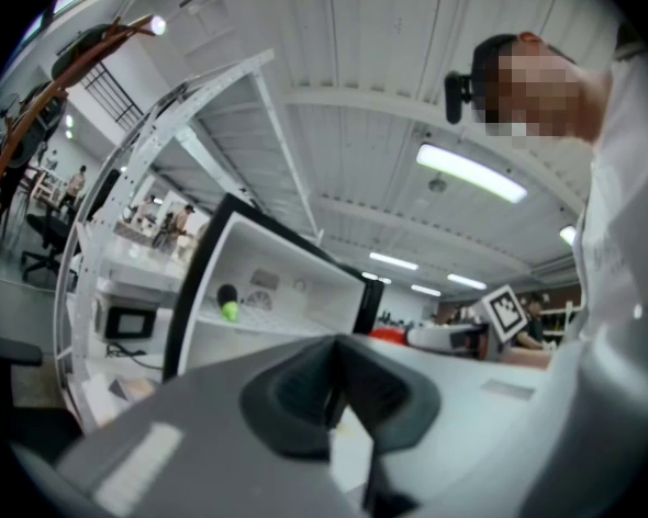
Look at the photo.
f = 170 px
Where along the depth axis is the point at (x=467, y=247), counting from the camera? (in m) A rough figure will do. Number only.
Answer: 2.55
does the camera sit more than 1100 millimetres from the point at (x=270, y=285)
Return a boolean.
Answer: false
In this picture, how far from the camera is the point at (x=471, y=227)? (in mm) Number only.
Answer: 2156
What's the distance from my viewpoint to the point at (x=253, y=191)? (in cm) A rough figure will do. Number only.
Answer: 144
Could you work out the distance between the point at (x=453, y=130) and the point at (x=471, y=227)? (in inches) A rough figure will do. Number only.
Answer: 77
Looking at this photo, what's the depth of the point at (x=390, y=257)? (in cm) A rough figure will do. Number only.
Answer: 436
